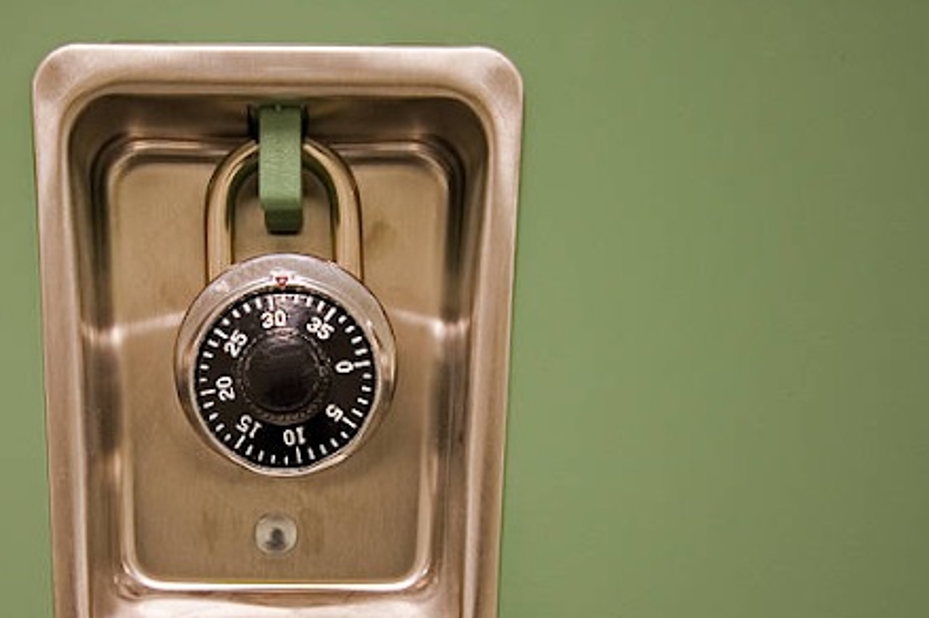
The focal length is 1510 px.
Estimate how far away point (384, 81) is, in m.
0.322
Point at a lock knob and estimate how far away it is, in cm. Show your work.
Location: (286, 375)
Edge pixels: (265, 335), (307, 417)
Size in pixels = √((307 - 265)² + (417 - 335)²) = 92 px
Physical size ≈ 2.0 cm
Depth = focal length × physical size / size in pixels = 1510 × 2.0 / 92 = 32.8 cm
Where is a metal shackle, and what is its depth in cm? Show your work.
Location: (316, 166)
Edge pixels: (206, 204), (358, 206)
Size in pixels = √((358 - 206)² + (206 - 204)²) = 152 px
Physical size ≈ 3.4 cm
Depth = focal length × physical size / size in pixels = 1510 × 3.4 / 152 = 33.8 cm
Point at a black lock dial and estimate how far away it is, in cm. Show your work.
Location: (284, 379)
Edge pixels: (210, 437), (358, 322)
Size in pixels = √((358 - 210)² + (437 - 322)²) = 187 px
Physical size ≈ 4.1 cm
Depth = focal length × physical size / size in pixels = 1510 × 4.1 / 187 = 33.1 cm
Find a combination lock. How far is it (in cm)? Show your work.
Location: (286, 339)
Edge pixels: (286, 475), (303, 144)
Size in pixels = √((303 - 286)² + (475 - 144)²) = 331 px
Physical size ≈ 7.2 cm
Depth = focal length × physical size / size in pixels = 1510 × 7.2 / 331 = 32.8 cm
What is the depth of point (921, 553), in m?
0.348
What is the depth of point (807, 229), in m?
0.333
